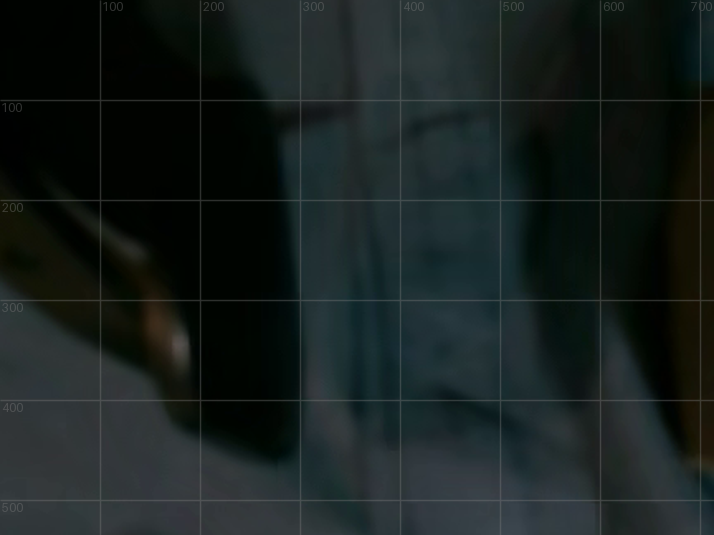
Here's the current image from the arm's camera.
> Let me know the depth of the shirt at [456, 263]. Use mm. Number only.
110
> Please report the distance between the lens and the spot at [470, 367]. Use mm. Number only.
108
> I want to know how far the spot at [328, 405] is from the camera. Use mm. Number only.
112
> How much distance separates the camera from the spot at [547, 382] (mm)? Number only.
106
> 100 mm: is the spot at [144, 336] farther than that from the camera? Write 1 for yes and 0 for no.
0
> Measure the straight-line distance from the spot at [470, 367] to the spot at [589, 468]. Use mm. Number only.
19
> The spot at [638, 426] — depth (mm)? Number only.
100
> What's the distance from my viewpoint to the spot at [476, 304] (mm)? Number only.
109
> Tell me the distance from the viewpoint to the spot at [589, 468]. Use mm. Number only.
104
